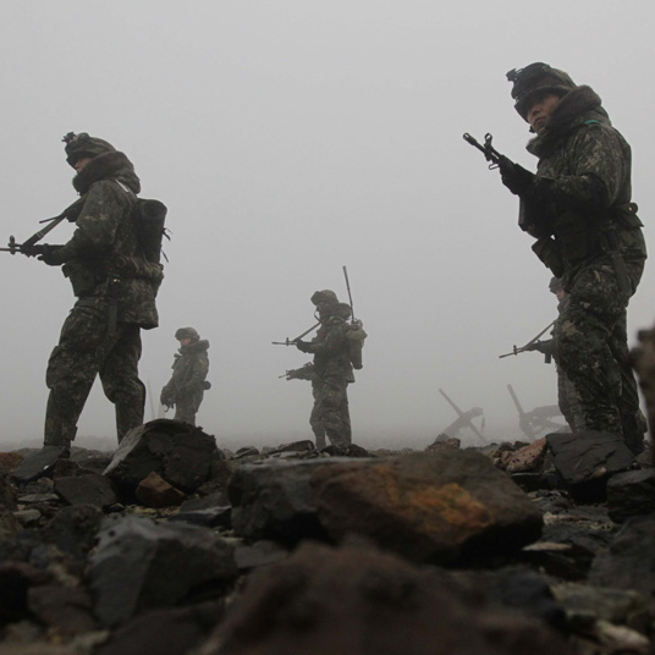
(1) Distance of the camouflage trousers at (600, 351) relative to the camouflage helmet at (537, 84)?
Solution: It's about 1.3 m.
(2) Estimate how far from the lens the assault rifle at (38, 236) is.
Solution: It's about 3.5 m away.
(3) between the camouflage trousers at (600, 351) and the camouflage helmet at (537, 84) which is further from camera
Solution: The camouflage helmet, by depth.
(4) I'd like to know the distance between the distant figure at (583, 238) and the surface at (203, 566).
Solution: Straight line: 2.1 m.
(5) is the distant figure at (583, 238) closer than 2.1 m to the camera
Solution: No.
